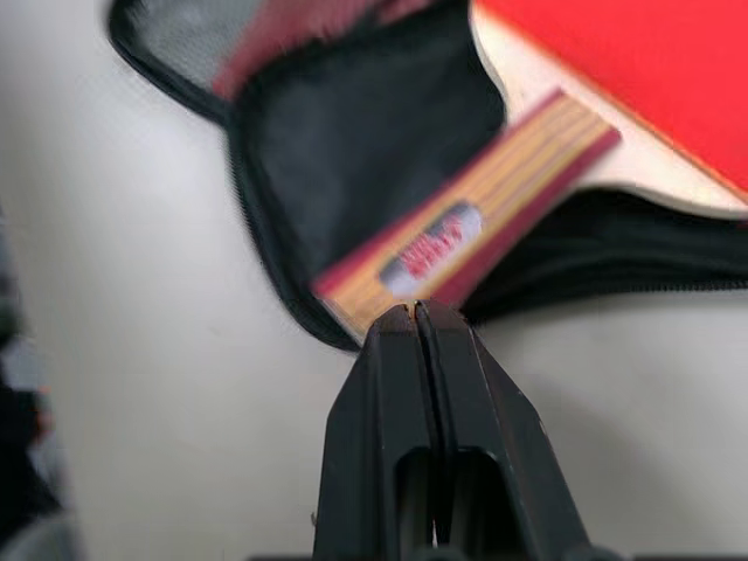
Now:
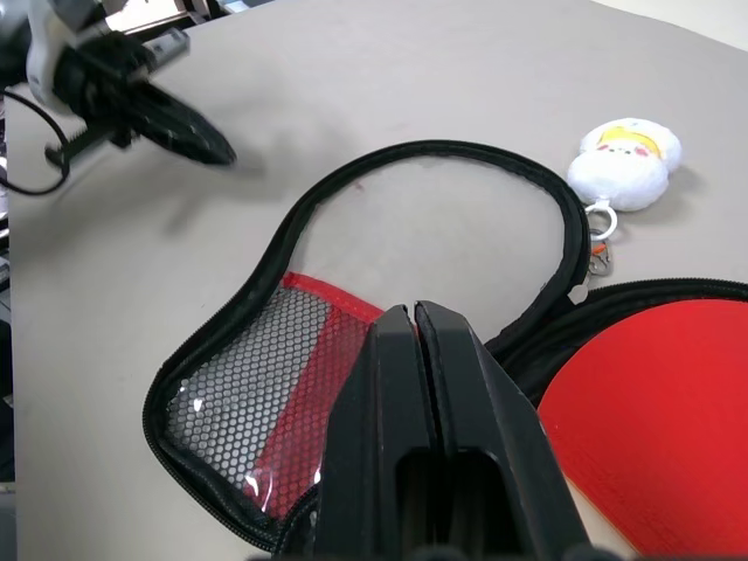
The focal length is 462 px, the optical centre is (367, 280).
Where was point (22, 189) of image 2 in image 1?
out of view
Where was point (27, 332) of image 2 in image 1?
out of view
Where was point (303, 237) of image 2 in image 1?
out of view
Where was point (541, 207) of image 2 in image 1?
out of view
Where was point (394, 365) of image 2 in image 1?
on the gripper
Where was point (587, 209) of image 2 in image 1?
out of view
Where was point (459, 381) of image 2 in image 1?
on the gripper
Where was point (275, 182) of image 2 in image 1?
out of view
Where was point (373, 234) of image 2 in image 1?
out of view
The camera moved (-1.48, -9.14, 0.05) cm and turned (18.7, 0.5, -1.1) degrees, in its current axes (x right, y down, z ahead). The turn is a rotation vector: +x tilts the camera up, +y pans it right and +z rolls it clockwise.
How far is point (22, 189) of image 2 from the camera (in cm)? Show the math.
Match in image 1: out of view, so can't triangulate
Depth ≈ 32.5 cm
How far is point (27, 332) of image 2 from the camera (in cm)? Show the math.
Match in image 1: out of view, so can't triangulate
Depth ≈ 26.6 cm
